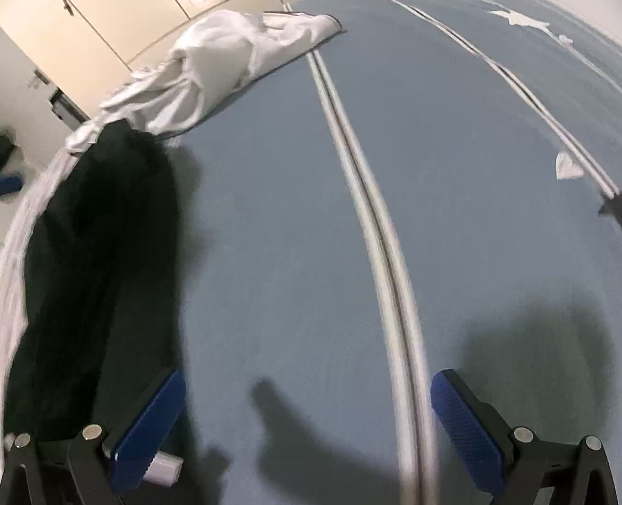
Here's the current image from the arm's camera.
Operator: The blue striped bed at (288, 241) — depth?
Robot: 6.5 inches
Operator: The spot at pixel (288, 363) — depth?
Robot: 5.1 inches
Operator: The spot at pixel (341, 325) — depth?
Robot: 5.2 inches
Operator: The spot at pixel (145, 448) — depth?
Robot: 2.5 inches
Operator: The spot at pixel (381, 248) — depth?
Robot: 5.7 inches
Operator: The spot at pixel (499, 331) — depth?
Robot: 4.1 inches
